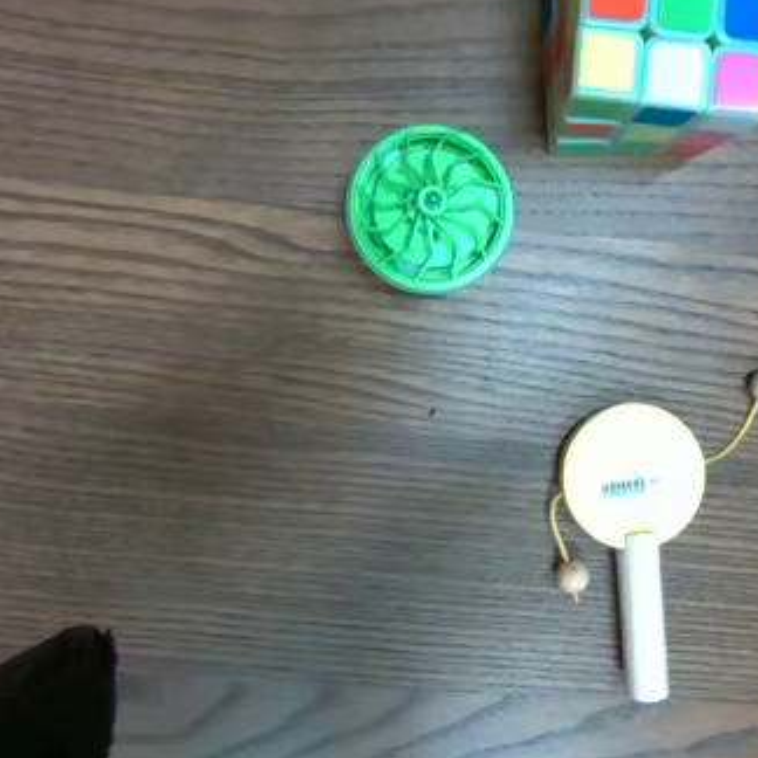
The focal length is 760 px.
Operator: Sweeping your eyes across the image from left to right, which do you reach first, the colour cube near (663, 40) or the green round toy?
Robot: the green round toy
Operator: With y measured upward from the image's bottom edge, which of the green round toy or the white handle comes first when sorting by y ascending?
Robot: the white handle
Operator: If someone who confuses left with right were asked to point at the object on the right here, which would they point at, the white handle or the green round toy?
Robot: the green round toy
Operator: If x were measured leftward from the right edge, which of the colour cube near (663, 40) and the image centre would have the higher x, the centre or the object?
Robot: the centre
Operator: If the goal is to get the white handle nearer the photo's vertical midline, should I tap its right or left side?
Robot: right
